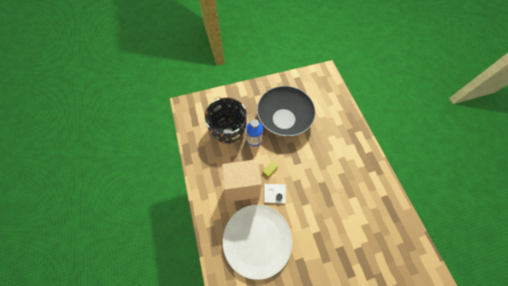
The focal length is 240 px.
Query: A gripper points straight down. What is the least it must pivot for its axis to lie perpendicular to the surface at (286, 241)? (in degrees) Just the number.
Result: 26
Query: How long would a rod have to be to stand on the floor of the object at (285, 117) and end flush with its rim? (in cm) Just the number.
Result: 7.4
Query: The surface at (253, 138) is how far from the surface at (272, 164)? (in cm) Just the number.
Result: 12.5
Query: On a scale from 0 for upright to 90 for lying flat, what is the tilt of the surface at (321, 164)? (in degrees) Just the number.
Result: 90
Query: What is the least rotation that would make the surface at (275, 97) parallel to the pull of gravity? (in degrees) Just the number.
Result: 43
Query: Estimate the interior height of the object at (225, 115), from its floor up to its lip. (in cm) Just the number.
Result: 12.3
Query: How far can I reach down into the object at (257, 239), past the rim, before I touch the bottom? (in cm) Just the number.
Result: 1.7
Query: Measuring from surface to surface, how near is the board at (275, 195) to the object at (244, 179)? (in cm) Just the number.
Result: 1.7
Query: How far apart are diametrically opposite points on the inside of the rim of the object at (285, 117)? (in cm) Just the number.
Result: 22.9
